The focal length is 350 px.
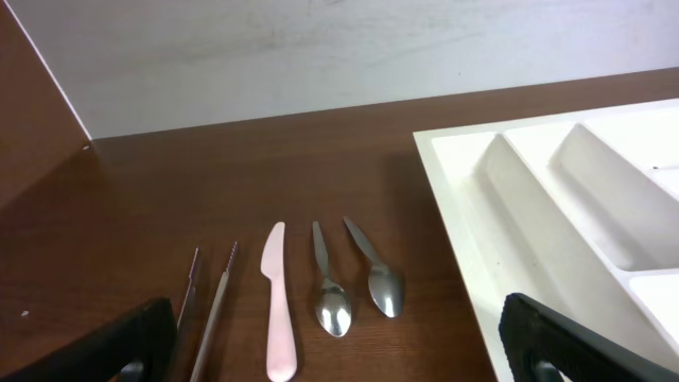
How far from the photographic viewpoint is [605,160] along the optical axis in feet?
1.08

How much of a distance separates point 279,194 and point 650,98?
1.767ft

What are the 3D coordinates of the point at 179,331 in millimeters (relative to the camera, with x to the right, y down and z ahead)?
(-134, 116, 285)

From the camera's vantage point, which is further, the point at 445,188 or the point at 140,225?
the point at 140,225

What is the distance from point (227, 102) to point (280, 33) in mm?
157

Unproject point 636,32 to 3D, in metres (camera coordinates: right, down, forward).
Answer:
(0.454, -0.245, 0.524)

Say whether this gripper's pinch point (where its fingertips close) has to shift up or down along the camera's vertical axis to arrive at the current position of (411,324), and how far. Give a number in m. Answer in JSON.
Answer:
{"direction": "down", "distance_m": 0.067}

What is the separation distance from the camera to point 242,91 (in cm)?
60.4

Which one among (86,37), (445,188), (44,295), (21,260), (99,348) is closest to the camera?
(99,348)

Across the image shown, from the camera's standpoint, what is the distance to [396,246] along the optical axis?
328mm

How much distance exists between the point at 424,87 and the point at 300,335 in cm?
46.9

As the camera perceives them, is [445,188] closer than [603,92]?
Yes

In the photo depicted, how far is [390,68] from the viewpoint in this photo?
1.883ft

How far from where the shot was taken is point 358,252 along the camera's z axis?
0.33 metres

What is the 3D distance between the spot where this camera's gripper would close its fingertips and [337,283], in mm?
212

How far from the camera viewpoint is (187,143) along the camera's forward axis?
58.5 cm

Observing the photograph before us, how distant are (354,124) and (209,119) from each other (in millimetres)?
279

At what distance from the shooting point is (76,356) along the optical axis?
0.06m

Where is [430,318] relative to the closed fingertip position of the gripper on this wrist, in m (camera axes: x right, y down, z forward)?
(0.070, 0.063, 0.168)

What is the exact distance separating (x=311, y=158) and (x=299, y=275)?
20.9cm

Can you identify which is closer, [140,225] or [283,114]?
[140,225]

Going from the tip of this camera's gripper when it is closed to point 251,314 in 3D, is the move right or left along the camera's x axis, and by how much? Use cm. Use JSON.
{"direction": "left", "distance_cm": 7.4}

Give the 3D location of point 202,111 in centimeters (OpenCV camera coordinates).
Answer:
(-25.3, -14.6, 62.7)

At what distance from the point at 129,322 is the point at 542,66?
659mm

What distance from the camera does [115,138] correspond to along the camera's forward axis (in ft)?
2.13

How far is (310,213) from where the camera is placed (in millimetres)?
387

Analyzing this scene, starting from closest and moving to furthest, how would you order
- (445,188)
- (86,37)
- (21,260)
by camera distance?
(445,188)
(21,260)
(86,37)
